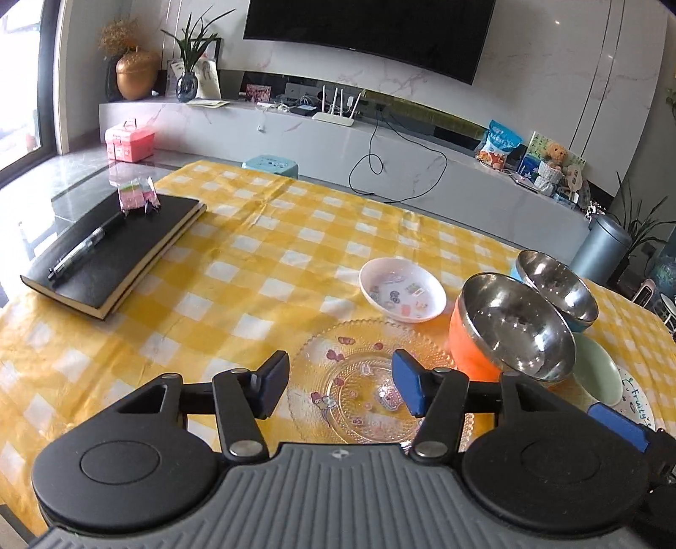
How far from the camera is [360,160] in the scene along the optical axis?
1420mm

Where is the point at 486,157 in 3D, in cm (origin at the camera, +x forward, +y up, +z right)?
(143.5, 65.4, 77.7)

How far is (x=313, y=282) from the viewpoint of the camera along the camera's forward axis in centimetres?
32.3

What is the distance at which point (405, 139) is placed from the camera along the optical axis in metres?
1.378

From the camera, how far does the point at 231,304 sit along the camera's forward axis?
27.7 cm

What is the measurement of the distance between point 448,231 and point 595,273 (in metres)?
1.386

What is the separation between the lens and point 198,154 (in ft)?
5.015

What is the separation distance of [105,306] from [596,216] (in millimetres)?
1907

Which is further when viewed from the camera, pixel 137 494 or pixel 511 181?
pixel 511 181

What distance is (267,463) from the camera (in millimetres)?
55

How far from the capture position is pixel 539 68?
1103mm

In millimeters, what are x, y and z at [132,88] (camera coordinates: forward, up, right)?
(1371, 1211, -1293)

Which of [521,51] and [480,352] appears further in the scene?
[521,51]

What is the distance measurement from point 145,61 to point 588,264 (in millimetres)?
2790

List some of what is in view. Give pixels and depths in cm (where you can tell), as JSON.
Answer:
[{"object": "blue steel-lined bowl", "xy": [558, 283], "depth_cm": 33.4}, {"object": "clear glass plate", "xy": [359, 338]}, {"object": "pale green bowl", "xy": [600, 372], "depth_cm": 24.9}, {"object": "small white dish", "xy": [402, 289], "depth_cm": 34.2}, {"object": "black notebook", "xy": [114, 249], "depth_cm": 26.3}, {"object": "orange steel-lined bowl", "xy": [513, 330], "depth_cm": 26.6}]

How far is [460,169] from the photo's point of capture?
134.6 cm

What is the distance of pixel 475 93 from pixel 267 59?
113.5cm

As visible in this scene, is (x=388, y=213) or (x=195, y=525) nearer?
(x=195, y=525)
